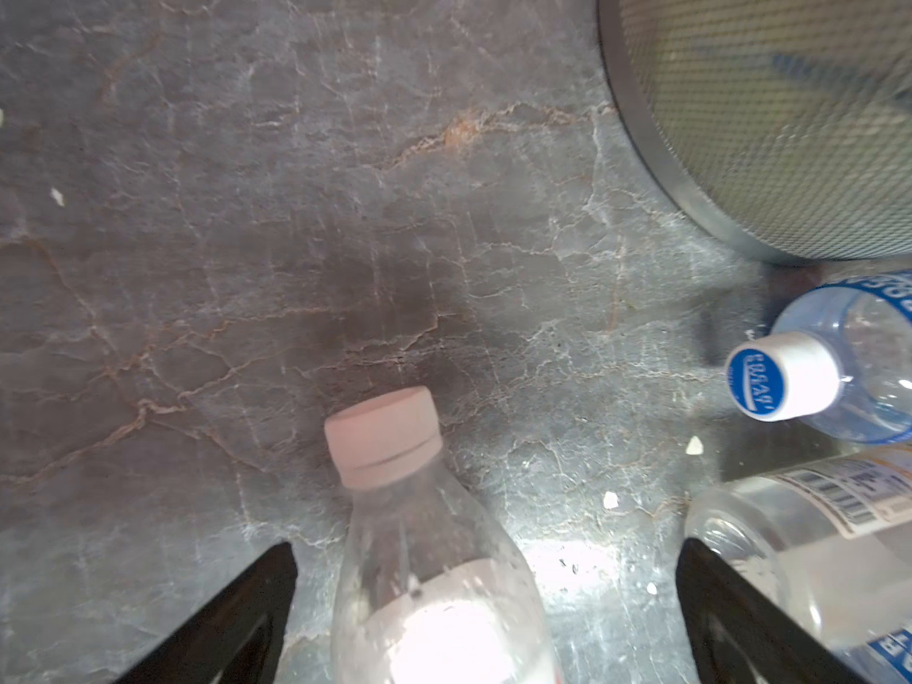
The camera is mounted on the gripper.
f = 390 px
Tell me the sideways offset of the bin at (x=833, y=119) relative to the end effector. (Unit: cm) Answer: Estimate: 10.4 centimetres right.
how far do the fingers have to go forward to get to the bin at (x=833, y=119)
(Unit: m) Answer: Close to 0.068 metres.
